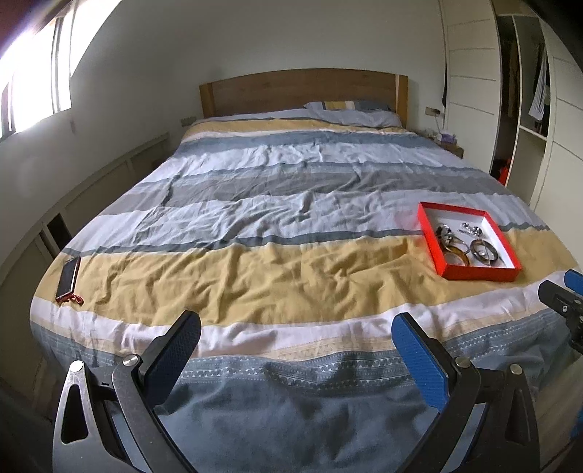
quick q: point (465, 119) farther from cam than point (139, 86)? Answer yes or no. Answer: Yes
quick q: point (138, 312) farther from cam than point (382, 92)? Answer yes or no. Answer: No
quick q: point (135, 137) farther from cam than point (441, 141)? Answer yes or no. Answer: No
distance from point (382, 92) to point (139, 86)? I need it in m. Number only. Answer: 2.1
Between point (135, 137) and point (465, 119), what's the distance? I need it in m. Number only. Answer: 2.8
